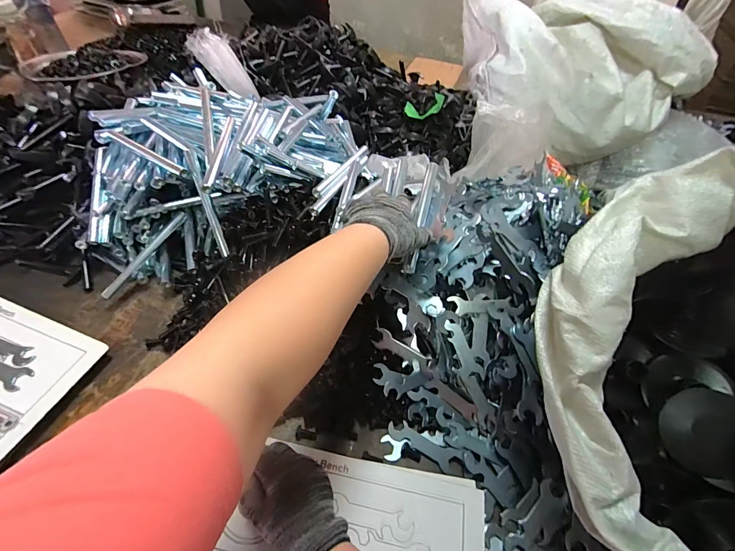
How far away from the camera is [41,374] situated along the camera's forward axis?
44.7 cm

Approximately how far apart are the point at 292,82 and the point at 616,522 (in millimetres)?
928

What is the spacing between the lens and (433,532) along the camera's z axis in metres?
0.365

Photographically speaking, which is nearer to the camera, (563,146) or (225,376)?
(225,376)

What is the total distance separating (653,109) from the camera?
71.7 cm

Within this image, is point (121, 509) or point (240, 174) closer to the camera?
point (121, 509)

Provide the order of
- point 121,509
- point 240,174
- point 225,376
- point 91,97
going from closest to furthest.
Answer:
1. point 121,509
2. point 225,376
3. point 240,174
4. point 91,97

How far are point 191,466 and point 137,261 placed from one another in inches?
19.92

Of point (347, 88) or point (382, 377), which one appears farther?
point (347, 88)

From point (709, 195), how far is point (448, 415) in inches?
13.67

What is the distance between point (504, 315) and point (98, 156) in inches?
27.47

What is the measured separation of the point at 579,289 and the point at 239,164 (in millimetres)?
460

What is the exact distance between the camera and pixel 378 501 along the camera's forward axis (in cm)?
38.2

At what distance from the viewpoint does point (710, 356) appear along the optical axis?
13.33 inches

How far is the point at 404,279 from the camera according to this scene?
0.468 metres

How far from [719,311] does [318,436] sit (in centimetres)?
44.0

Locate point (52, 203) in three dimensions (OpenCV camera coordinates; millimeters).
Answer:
(-571, -130, 641)

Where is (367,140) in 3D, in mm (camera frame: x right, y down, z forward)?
(-1, -308, 804)

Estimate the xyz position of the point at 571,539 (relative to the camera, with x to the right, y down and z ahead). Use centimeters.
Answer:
(22.3, 28.9, 38.6)

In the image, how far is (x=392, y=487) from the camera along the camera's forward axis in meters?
0.393

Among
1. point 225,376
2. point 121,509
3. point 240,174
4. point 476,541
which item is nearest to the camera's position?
point 121,509

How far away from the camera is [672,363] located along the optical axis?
13.74 inches

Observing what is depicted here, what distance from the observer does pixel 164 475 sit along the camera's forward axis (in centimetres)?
14.4
